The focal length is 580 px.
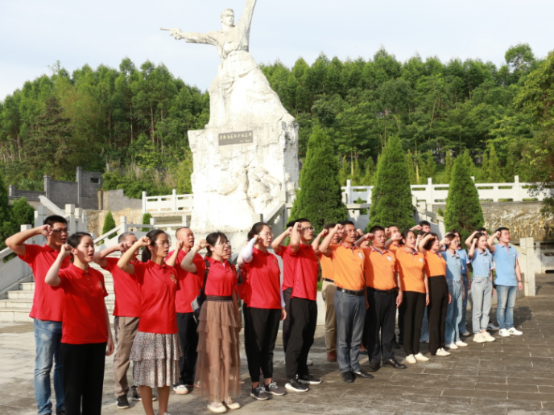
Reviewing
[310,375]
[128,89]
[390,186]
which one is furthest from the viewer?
[128,89]

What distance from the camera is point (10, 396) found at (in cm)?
520

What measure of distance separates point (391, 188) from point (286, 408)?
12242mm

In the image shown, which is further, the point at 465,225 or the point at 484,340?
the point at 465,225

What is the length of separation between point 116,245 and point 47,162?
37908 millimetres

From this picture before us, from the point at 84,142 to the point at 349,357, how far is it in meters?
41.5

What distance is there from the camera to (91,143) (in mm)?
45207

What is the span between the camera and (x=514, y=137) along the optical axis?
1313 inches

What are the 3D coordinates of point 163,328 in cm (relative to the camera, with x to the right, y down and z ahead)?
(-78, 83, 399)

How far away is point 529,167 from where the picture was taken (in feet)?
66.6

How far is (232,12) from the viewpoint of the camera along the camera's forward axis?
18.2 metres

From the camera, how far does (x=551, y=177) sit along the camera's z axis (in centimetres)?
1872

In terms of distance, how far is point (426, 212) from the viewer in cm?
1834

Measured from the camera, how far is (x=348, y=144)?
121 feet

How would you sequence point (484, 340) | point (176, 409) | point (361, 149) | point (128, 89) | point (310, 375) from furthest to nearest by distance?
point (128, 89)
point (361, 149)
point (484, 340)
point (310, 375)
point (176, 409)

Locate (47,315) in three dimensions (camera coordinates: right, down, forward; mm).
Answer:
(-1649, 779, 4198)

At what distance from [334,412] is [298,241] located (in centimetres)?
144

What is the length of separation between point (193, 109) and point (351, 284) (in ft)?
136

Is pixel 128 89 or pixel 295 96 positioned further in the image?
pixel 128 89

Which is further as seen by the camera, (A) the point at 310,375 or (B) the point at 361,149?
(B) the point at 361,149

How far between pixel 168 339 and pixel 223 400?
0.86 m

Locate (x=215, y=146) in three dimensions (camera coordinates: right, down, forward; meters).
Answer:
(-1.87, -1.85, 17.71)

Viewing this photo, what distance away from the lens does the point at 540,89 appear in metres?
10.8
